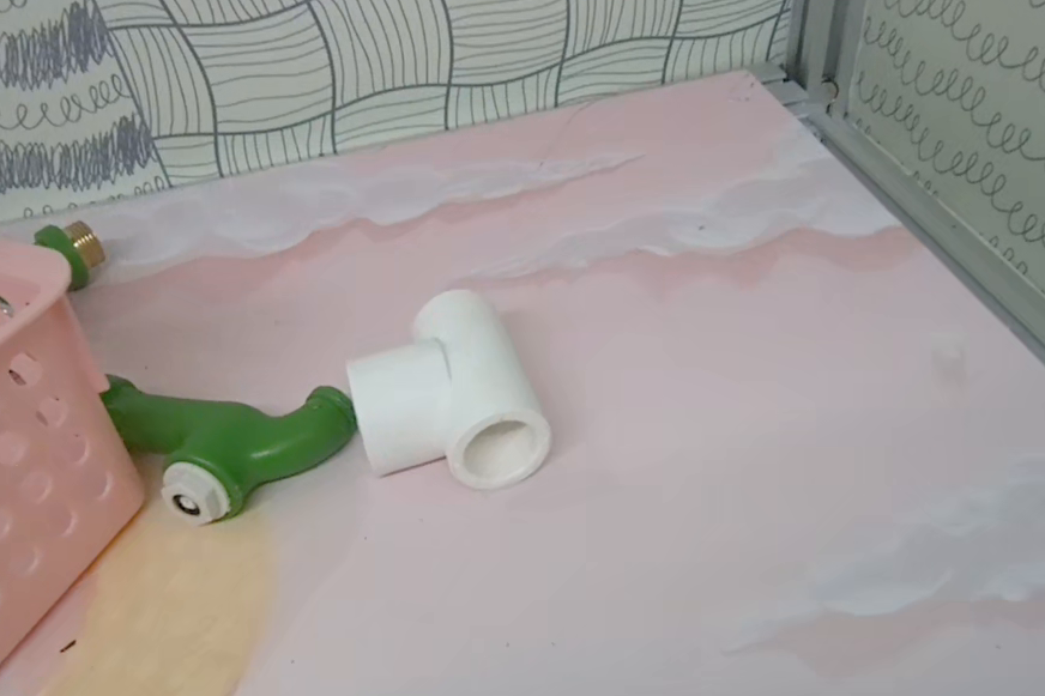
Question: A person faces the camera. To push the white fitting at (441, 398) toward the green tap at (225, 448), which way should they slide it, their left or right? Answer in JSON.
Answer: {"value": "right"}

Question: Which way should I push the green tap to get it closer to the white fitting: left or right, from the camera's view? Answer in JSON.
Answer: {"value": "right"}

